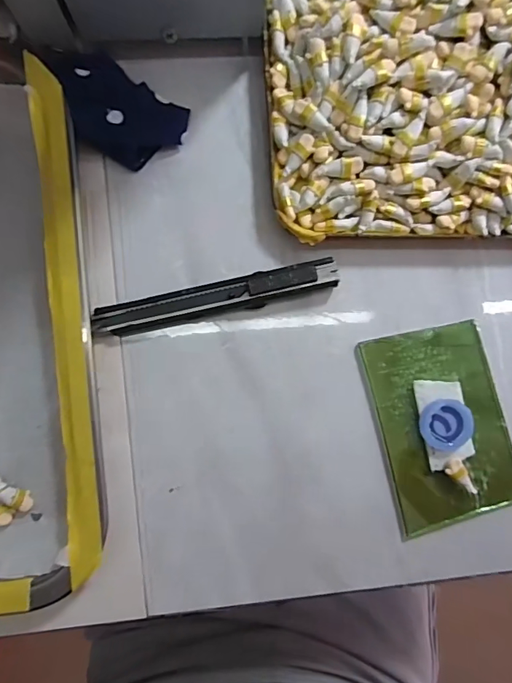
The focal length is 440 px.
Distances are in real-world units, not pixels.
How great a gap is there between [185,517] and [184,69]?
0.755 ft

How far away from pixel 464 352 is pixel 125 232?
18.8 centimetres

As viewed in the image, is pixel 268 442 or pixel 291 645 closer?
pixel 268 442

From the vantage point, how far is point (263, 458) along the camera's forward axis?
228mm

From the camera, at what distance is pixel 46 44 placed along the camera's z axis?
0.762 ft

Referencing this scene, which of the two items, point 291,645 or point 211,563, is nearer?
point 211,563

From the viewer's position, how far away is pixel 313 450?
231 mm

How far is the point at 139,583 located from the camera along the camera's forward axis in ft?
0.72

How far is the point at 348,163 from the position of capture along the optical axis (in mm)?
225

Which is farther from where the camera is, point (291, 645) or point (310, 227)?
point (291, 645)

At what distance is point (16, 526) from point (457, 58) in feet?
1.01

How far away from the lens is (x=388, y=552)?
225 mm

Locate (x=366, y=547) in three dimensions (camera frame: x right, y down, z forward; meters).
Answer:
(0.059, 0.111, 0.226)

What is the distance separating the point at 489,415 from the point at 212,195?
0.19 meters

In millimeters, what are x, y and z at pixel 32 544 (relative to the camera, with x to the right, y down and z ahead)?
(-110, 101, 216)

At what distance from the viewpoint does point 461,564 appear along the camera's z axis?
8.75 inches

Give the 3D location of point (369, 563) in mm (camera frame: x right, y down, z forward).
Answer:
(61, 119, 225)

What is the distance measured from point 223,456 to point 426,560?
0.12 m

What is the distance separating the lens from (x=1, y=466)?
22.0cm

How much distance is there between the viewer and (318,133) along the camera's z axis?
0.23 metres

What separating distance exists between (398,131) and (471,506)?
193mm
